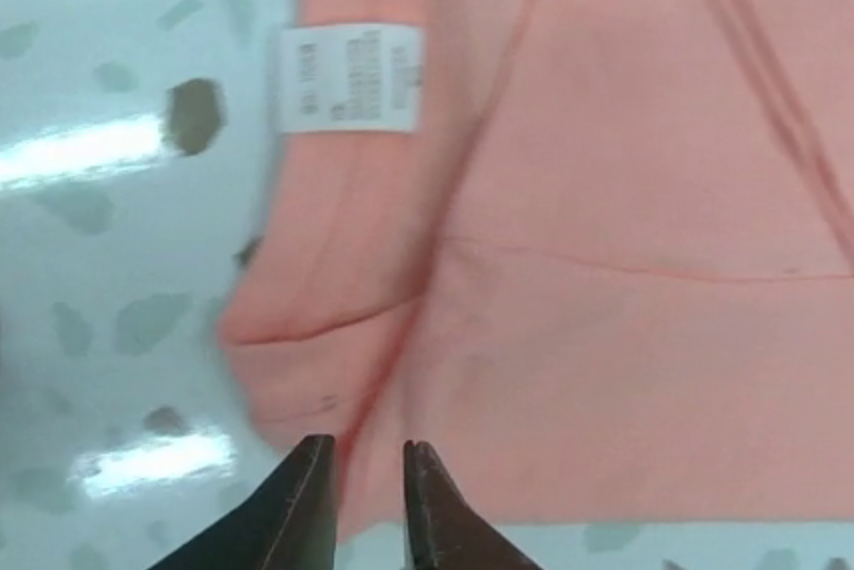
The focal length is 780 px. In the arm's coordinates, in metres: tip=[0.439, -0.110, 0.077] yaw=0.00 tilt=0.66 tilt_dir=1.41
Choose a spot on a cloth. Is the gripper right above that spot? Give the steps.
Cloth: pixel (693, 259)
Where the gripper would land: (348, 370)
Offset right in the image ≈ 0.096 m
Offset up in the image ≈ 0.029 m
Image right, in the arm's axes = (cos(yaw), sin(yaw)) = (cos(0.00), sin(0.00)) = (1.000, 0.000)
Image up, in the arm's axes = (-sin(yaw), cos(yaw)) = (0.000, 1.000)
Move = offset right · image right + offset up · image up = 0.096 · (1.000, 0.000) + 0.029 · (0.000, 1.000) = (0.096, 0.029) m
New position = tip + move = (0.439, -0.110) + (0.096, 0.029) = (0.535, -0.081) m
Length of the move = √(0.096² + 0.029²) = 0.100 m
Lined up (within 0.02 m)? 0.100 ≥ 0.02, so no
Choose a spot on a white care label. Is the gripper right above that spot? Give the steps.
White care label: pixel (347, 77)
Where the gripper would land: (348, 370)
Offset right in the image ≈ 0.000 m
Offset up in the image ≈ 0.075 m
Image right, in the arm's axes = (cos(yaw), sin(yaw)) = (cos(0.00), sin(0.00)) = (1.000, 0.000)
Image up, in the arm's axes = (-sin(yaw), cos(yaw)) = (0.000, 1.000)
Move = offset right · image right + offset up · image up = 0.000 · (1.000, 0.000) + 0.075 · (0.000, 1.000) = (0.000, 0.075) m
New position = tip + move = (0.439, -0.110) + (0.000, 0.075) = (0.439, -0.035) m
Length of the move = √(0.000² + 0.075²) = 0.075 m
Lined up (within 0.02 m)? 0.075 ≥ 0.02, so no
